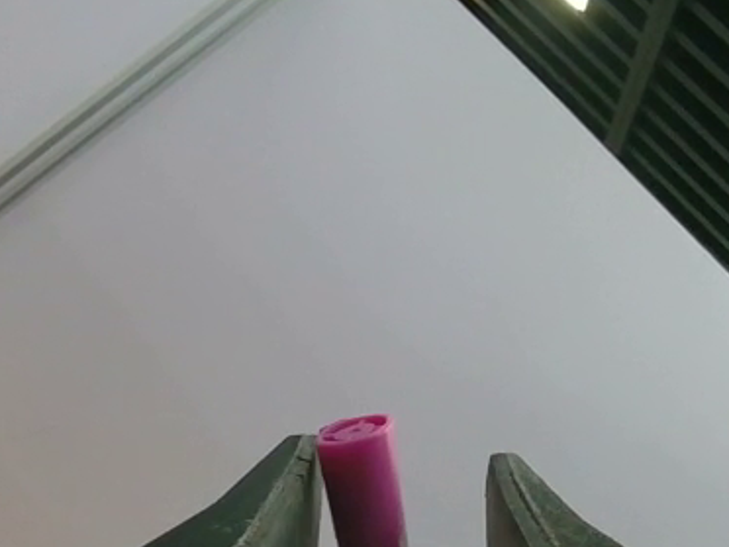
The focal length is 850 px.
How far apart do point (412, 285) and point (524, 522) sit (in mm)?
795

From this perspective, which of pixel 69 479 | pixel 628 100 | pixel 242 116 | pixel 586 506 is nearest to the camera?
pixel 586 506

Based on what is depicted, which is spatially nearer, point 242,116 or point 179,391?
point 179,391

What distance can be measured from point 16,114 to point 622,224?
2.134 feet

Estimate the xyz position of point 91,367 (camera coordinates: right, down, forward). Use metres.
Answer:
(-0.288, 0.101, 0.903)

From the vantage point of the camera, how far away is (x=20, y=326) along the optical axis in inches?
36.42

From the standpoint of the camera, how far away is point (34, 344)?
91.8cm

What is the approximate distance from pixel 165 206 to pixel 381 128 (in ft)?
0.829

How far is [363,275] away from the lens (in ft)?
2.971

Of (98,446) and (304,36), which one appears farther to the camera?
(304,36)

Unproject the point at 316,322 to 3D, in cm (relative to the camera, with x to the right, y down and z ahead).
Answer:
(-4.9, 5.3, 89.4)

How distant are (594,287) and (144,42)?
1.850 feet

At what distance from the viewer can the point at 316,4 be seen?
3.328ft

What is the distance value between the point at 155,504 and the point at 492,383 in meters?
0.364

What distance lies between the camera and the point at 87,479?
86.5 cm

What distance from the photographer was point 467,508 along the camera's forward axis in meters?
0.818

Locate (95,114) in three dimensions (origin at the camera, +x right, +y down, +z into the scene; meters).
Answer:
(-0.299, -0.175, 0.979)

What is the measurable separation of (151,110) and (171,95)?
0.029m

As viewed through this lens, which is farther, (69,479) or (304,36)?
(304,36)

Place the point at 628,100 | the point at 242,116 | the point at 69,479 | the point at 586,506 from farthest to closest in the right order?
the point at 628,100 > the point at 242,116 > the point at 69,479 > the point at 586,506

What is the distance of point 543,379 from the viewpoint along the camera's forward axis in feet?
2.794

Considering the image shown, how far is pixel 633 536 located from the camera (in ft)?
2.604

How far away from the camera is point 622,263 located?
88.3cm
